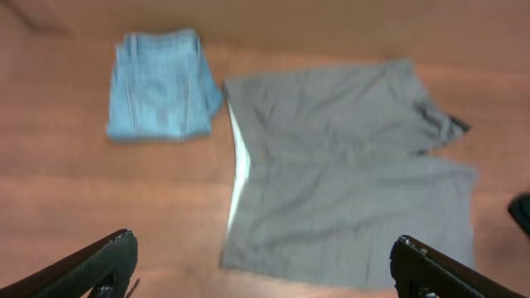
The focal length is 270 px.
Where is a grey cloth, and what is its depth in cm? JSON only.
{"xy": [346, 189], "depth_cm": 58.5}
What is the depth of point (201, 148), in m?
0.590
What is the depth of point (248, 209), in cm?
55.0
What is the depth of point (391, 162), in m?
0.618
